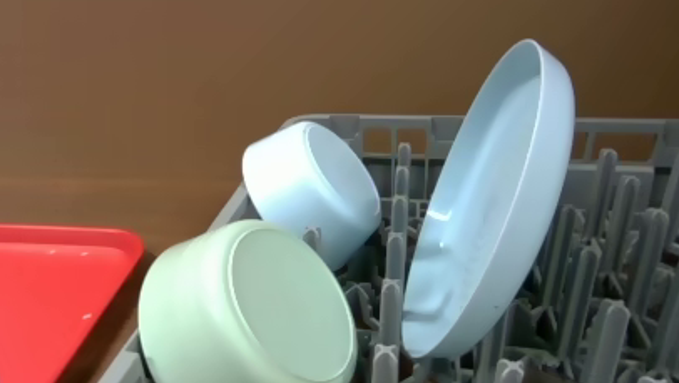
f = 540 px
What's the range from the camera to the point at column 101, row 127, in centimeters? 62.8 centimeters.
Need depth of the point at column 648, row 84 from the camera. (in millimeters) 584 millimeters.
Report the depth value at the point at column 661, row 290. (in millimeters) 415 millimeters.
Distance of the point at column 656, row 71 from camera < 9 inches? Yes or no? No.
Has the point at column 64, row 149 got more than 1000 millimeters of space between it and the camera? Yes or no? No.
